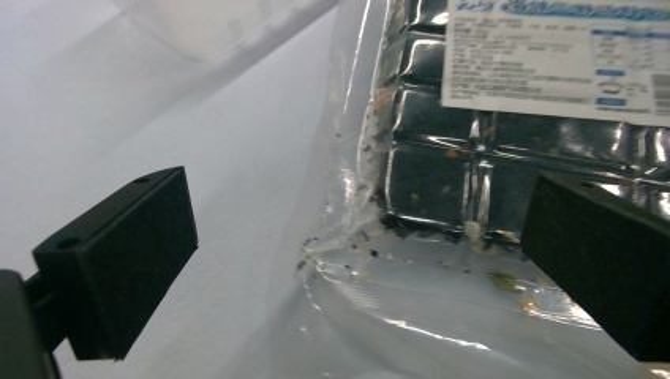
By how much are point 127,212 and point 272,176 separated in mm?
100

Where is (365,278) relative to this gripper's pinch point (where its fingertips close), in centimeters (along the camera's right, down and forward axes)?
(0.2, 3.3, 2.5)

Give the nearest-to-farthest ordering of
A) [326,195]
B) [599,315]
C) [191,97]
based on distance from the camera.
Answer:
[599,315] → [326,195] → [191,97]

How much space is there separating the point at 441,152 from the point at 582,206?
0.07 meters

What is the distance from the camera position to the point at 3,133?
0.21m

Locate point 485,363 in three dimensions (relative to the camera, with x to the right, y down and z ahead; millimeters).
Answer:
(51, 59, 116)

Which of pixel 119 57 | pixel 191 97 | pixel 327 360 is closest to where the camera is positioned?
pixel 327 360

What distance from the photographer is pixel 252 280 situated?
141 mm

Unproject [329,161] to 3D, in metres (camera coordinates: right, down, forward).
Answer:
(-0.003, -0.014, 0.169)

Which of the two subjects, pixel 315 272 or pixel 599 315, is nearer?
pixel 599 315

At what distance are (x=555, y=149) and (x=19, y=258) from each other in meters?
0.24

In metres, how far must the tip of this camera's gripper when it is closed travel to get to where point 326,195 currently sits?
0.05

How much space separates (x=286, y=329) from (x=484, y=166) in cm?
9.9

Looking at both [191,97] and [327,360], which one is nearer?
[327,360]

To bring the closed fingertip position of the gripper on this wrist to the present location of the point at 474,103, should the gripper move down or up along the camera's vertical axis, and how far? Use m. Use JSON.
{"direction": "up", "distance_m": 0.038}

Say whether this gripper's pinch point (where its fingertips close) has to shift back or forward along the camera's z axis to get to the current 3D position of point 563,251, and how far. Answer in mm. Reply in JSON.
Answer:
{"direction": "back", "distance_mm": 34}

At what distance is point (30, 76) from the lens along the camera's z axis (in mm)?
237

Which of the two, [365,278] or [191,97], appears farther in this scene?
[191,97]

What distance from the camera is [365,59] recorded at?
0.21 meters

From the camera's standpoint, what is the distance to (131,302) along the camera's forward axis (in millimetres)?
70

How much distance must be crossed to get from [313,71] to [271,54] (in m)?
0.04

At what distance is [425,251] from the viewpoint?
13.4cm

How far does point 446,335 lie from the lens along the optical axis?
122 millimetres

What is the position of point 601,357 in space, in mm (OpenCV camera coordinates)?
(89, 56, 113)

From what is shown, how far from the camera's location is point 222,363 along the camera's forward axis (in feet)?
0.41

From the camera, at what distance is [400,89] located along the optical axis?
0.15m

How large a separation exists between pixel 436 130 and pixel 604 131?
0.06 metres
